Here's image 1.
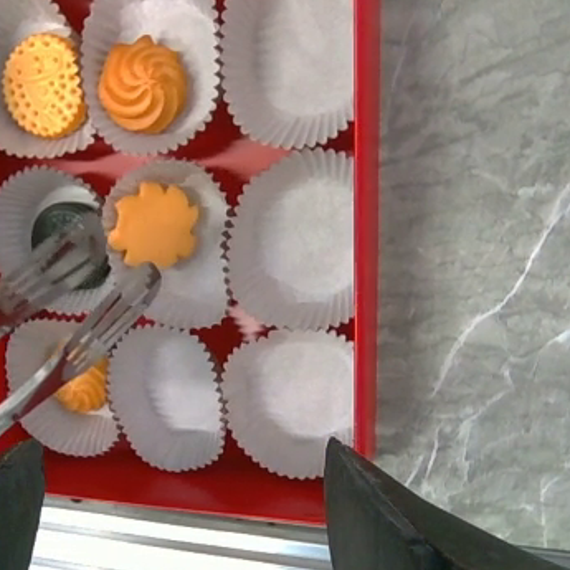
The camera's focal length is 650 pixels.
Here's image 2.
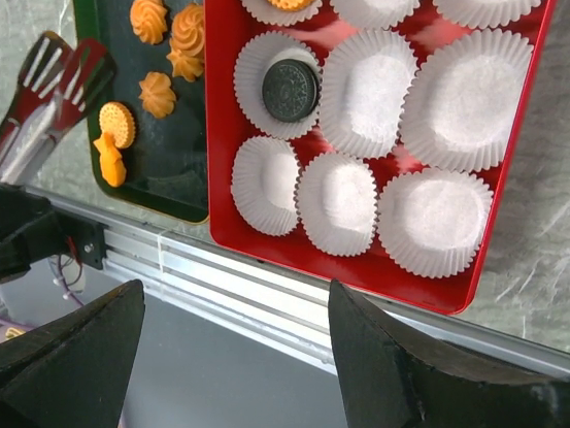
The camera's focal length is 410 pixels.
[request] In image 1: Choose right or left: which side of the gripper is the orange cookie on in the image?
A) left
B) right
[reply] A
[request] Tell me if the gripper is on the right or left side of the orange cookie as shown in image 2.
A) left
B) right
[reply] B
